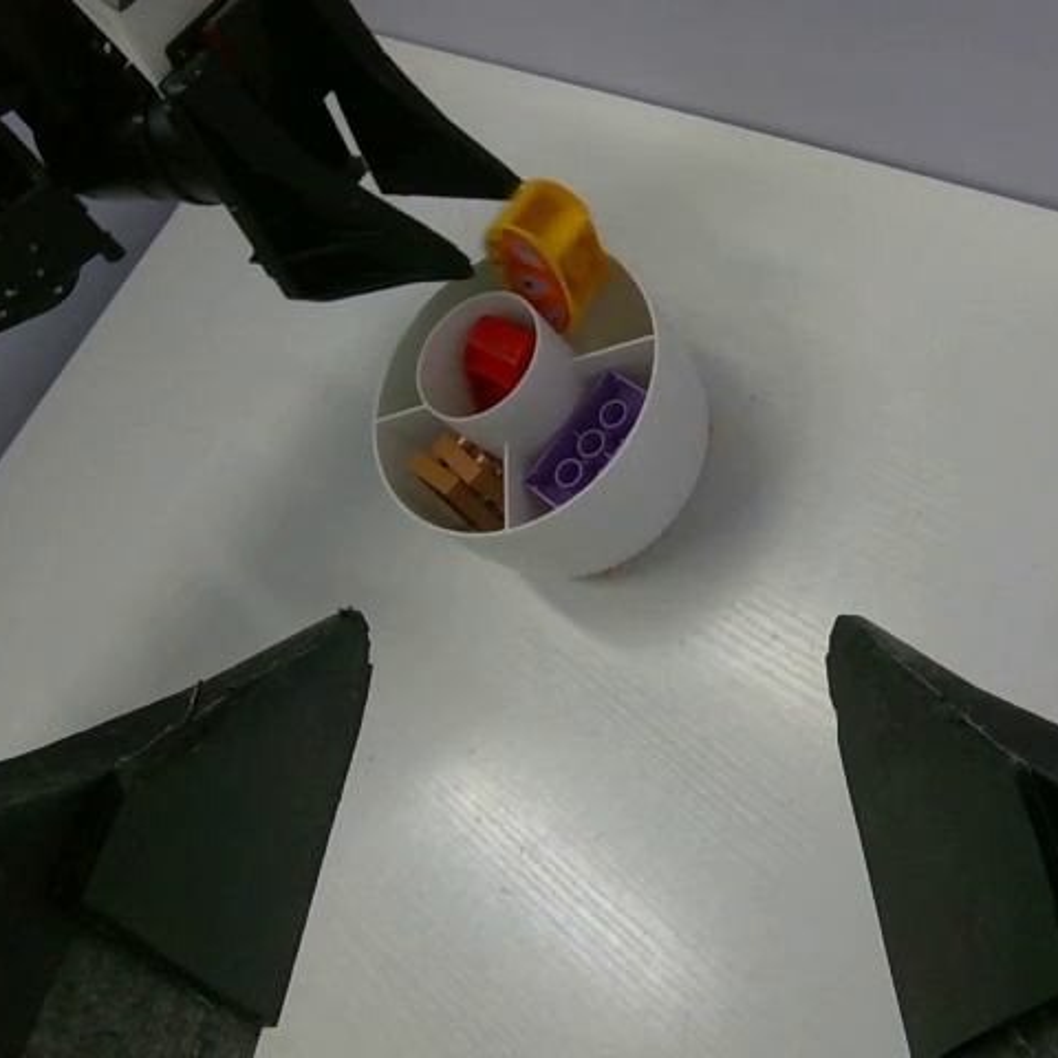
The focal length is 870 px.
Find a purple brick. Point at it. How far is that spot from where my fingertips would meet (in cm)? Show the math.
Where the fingertips would meet: pixel (595, 632), depth: about 14.9 cm
Purple brick: pixel (596, 430), depth: about 37.5 cm
Forward = object depth - fingertip depth = 37.5 - 14.9 = 22.6 cm
Right of the fingertips: about -0.8 cm
Down from the fingertips: about -5.9 cm
Total distance = sqrt(forward^2 + right^2 + down^2) = sqrt(22.6^2 + (-0.8)^2 + (-5.9)^2) = 23.4 cm
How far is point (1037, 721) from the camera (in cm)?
9.6
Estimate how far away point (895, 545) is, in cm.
39.1
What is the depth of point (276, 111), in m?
0.35
